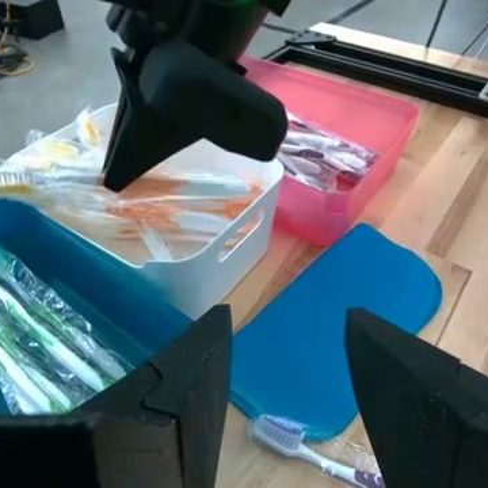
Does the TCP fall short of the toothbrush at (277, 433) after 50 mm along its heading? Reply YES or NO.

YES

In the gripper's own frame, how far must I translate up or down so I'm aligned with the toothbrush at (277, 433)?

139 mm down

